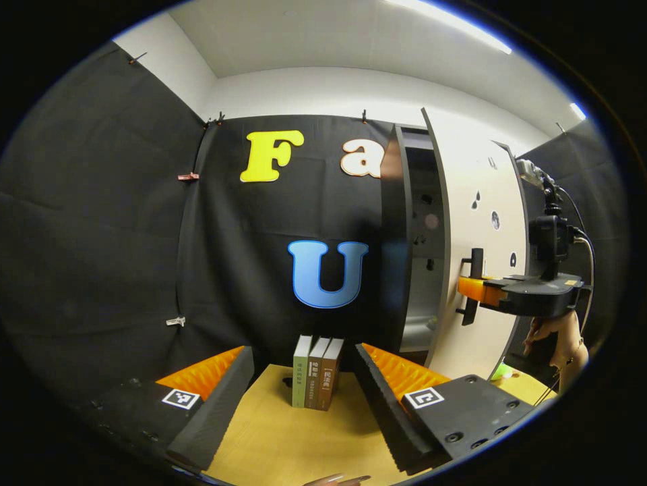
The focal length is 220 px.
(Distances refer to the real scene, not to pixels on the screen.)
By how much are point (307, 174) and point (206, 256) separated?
0.625m

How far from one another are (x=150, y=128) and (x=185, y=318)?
0.919 metres

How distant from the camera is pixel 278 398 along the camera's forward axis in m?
0.553

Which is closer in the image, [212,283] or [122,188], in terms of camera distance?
[122,188]

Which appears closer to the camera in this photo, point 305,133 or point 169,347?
point 169,347

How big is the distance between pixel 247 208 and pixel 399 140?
27.34 inches

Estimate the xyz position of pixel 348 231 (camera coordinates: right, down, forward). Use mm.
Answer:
(112, -59, 943)

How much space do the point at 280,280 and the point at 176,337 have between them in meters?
0.549

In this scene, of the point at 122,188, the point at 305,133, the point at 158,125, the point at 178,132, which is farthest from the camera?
the point at 305,133

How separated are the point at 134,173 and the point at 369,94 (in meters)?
1.386

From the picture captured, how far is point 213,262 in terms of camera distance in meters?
0.851

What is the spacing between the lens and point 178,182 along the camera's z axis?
75.2 centimetres

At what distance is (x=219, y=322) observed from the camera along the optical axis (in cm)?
83.1

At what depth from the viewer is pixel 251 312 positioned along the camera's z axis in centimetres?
86.3

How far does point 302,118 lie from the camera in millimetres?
987

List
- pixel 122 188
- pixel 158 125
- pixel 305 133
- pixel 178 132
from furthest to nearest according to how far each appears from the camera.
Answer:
pixel 305 133, pixel 178 132, pixel 158 125, pixel 122 188

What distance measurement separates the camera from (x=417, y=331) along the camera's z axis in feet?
1.789

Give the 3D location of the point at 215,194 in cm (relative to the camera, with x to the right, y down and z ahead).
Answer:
(-48.8, -25.4, 87.3)

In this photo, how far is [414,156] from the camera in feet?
1.986

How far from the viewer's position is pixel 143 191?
1.787 feet

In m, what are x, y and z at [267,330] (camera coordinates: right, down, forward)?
(-0.240, 0.444, 0.867)

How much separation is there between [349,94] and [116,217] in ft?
4.622

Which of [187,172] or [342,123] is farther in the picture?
[342,123]
